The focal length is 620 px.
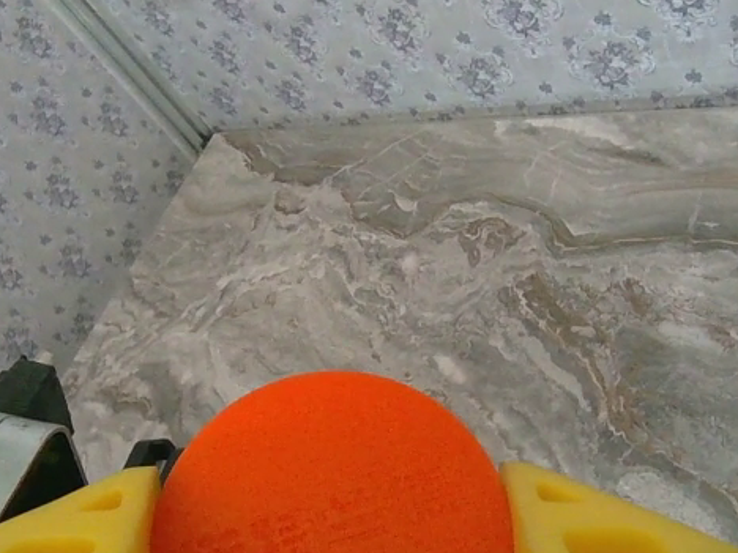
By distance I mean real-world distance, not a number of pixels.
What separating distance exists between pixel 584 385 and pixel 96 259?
60.0 cm

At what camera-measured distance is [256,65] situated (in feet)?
2.258

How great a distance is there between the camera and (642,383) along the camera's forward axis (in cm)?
40.3

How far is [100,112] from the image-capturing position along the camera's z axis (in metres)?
0.737

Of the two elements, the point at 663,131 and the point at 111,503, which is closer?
the point at 111,503

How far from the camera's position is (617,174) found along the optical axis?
0.499 m

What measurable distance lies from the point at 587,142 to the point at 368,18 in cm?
22.8

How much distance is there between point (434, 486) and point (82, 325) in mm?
765

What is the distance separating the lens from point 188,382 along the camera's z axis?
22.61 inches

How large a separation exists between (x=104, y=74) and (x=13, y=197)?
0.194 meters

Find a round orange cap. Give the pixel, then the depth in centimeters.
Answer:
[333,492], 7.8 centimeters

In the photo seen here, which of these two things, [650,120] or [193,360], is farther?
[193,360]

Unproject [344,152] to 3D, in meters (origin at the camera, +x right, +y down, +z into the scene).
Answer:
(-0.027, -0.135, 0.667)

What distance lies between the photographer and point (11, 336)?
0.674 m

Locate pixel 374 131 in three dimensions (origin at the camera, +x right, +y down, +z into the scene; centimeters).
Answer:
(0.5, -15.6, 66.3)

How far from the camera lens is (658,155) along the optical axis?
493 mm

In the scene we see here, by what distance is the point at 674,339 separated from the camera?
0.411 m

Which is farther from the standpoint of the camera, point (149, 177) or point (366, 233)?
point (149, 177)
